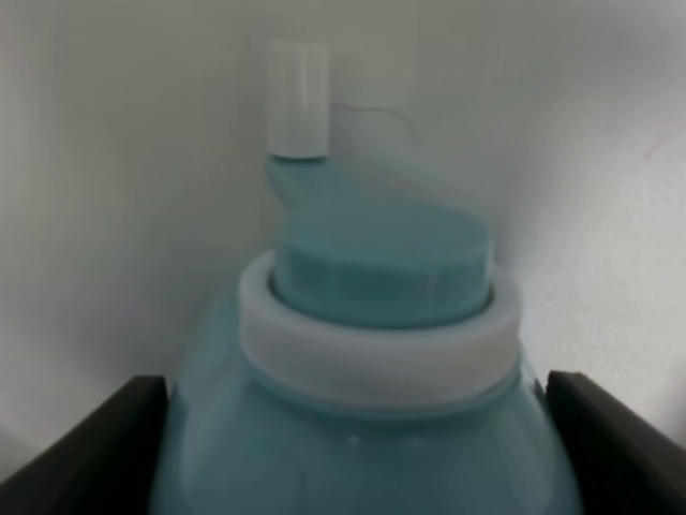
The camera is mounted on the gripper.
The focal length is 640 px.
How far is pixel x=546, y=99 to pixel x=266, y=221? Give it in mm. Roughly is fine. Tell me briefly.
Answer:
Measured in 3D, the distance from pixel x=546, y=99 to pixel x=266, y=221 is 68 millimeters.
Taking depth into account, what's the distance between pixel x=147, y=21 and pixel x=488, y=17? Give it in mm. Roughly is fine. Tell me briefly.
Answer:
A straight line from pixel x=147, y=21 to pixel x=488, y=17 would be 72 millimeters long.
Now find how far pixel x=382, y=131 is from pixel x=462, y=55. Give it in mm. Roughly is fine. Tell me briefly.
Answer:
From pixel x=462, y=55 to pixel x=382, y=131 it is 23 millimeters.
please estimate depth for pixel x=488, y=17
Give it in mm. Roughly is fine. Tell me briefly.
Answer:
Looking through the camera, pixel x=488, y=17 is about 126 millimeters away.
